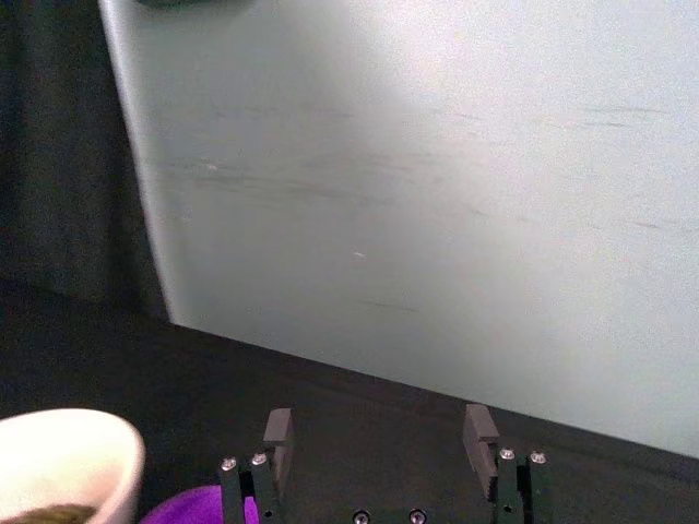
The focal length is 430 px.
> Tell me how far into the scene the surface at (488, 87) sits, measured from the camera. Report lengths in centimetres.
Roughly 60.4 cm.
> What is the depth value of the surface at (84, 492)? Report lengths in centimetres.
It's 28.6 cm away.
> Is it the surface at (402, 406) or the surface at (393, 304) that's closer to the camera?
The surface at (402, 406) is nearer the lens.
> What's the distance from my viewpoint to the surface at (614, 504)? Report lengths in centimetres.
Depth: 30.6 cm.
